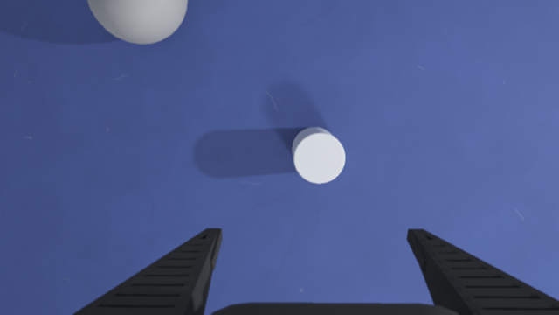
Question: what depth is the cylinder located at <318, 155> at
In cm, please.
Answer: The cylinder located at <318, 155> appears at a camera distance of 24.6 cm.

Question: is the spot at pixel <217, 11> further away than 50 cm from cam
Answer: no

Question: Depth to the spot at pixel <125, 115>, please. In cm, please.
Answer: The camera is separated from the spot at pixel <125, 115> by 28.2 cm.

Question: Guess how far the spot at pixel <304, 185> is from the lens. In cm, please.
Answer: The distance from the camera to the spot at pixel <304, 185> is 29.0 cm.

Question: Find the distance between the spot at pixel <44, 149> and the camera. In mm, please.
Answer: Measured from the camera, the spot at pixel <44, 149> is 286 mm away.

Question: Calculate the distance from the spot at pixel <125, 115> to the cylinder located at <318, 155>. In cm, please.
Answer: Going straight from the spot at pixel <125, 115> to the cylinder located at <318, 155> covers 14.3 cm.

